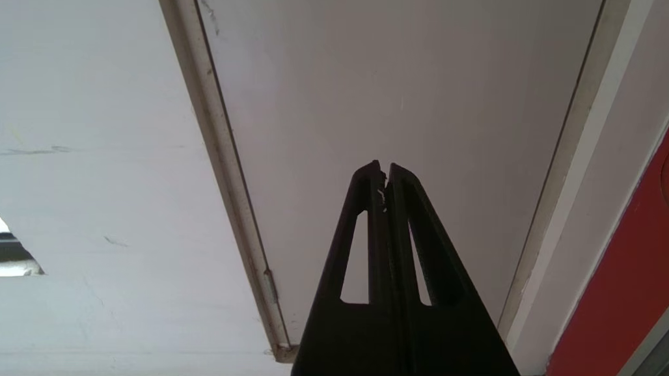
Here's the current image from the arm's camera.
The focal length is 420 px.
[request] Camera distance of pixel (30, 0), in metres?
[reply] 0.497 metres.
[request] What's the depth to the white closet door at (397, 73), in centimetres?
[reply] 56.6 centimetres.
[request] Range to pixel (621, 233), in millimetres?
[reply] 658 millimetres.
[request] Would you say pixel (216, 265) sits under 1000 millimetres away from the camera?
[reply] Yes.
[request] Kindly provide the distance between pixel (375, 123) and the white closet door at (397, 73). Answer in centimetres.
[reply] 8.1 centimetres.
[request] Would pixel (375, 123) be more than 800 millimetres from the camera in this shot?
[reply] No.
